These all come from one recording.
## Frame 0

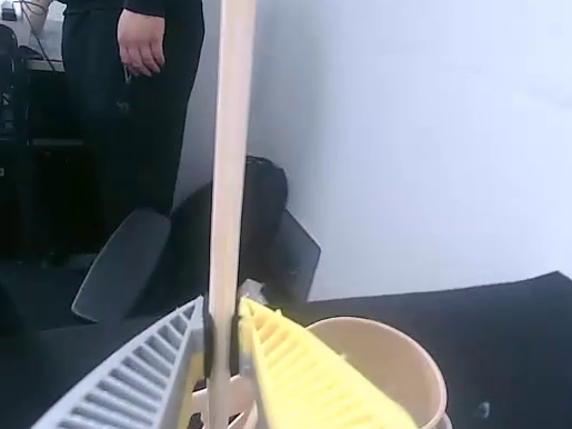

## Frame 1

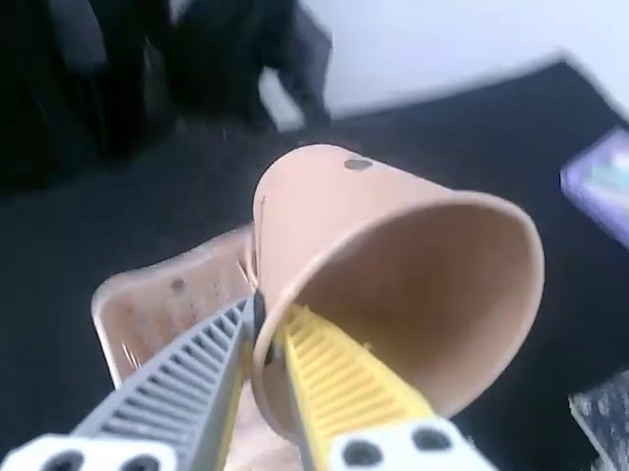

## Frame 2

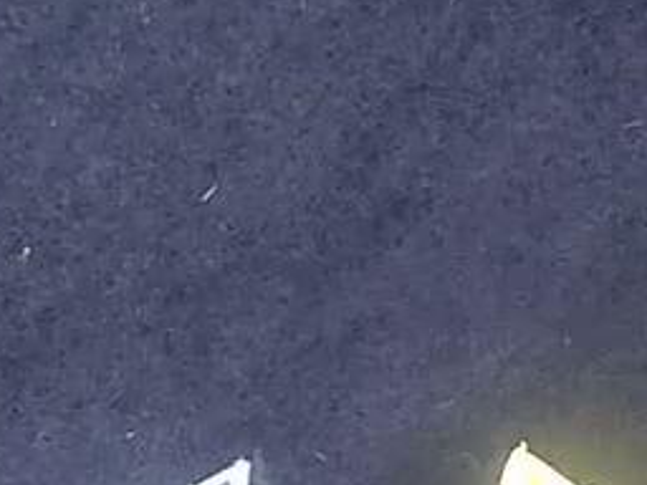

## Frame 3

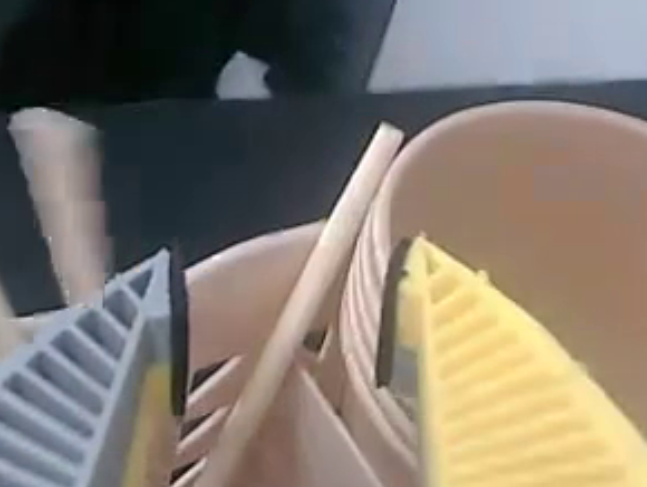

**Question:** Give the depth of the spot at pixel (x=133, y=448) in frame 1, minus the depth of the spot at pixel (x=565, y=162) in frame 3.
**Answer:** -13.8 cm

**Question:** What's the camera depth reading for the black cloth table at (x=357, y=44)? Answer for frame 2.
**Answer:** 16.5 cm

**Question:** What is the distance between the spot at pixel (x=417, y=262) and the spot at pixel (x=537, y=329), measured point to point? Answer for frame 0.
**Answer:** 34.6 cm

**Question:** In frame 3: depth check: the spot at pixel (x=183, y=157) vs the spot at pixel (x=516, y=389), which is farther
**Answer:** the spot at pixel (x=183, y=157)

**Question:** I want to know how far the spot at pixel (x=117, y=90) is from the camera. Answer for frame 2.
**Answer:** 16.4 cm

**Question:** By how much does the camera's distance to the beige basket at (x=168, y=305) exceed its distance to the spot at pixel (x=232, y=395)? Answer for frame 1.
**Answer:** 17.0 cm

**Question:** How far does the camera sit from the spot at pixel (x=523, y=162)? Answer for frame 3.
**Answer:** 20.7 cm

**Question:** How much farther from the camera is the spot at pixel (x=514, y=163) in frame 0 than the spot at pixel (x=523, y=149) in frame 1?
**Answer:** 22.1 cm

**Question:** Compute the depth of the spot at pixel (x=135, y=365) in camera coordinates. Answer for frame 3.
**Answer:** 10.8 cm

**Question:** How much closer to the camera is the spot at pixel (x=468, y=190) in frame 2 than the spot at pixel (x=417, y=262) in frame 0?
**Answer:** 76.5 cm

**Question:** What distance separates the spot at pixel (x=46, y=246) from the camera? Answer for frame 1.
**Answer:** 40.8 cm

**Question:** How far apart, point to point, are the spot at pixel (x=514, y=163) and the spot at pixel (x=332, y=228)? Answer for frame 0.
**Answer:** 49.7 cm

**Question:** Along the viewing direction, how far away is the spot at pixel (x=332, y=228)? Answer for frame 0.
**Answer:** 118.2 cm

